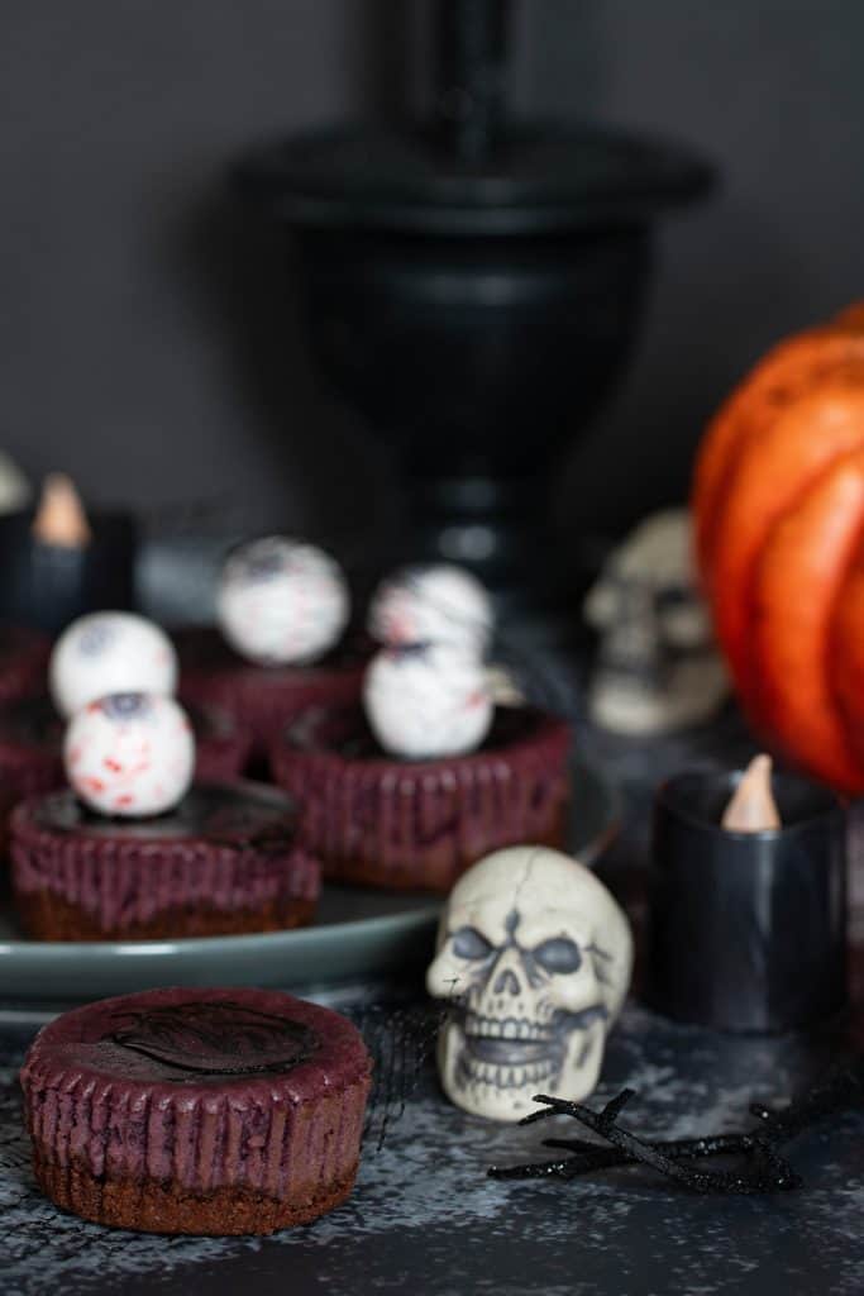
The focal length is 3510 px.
Quick one: is the mini cheesecake bite at [197, 1111] under 4.1 cm wide? Return JSON.
=> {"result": false}
Set the gripper width for the plastic skull at [528, 981]: how wide is it? Measure in centimeters. Return JSON.
=> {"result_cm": 3.6}
Check whether the width of the black tealight cup at [746, 909] is under 2 cm. Return JSON.
=> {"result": false}
Need the plastic skull at [528, 981]'s length. Measure in centimeters. Return JSON.
=> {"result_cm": 5.0}
What is the distance between the camera and the plastic skull at [528, 981]? Measure in centimeters. Return JSON.
=> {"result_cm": 64.3}
Planning a pinch grasp on the white eyeball decoration at [281, 601]: how wide is it? Measure in centimeters. Return JSON.
=> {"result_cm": 2.9}
